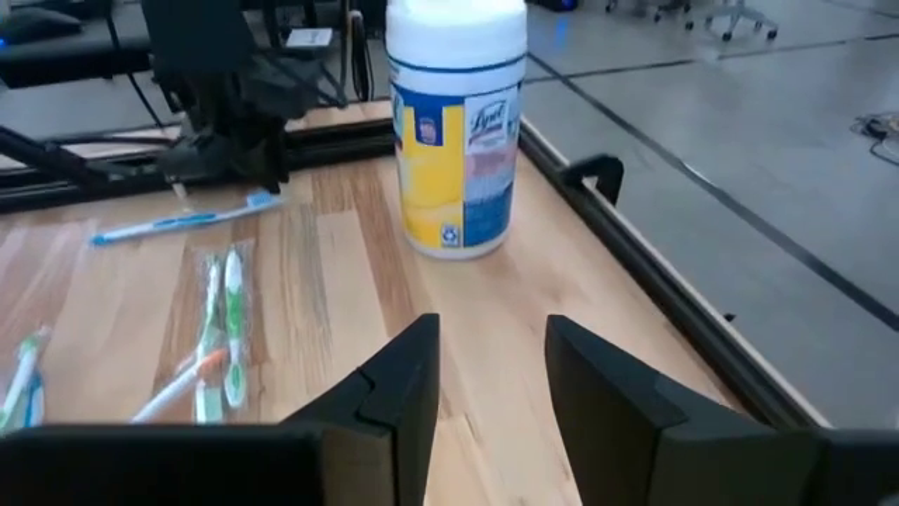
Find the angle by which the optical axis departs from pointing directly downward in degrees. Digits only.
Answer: 49
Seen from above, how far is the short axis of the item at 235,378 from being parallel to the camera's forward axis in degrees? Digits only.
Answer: 70
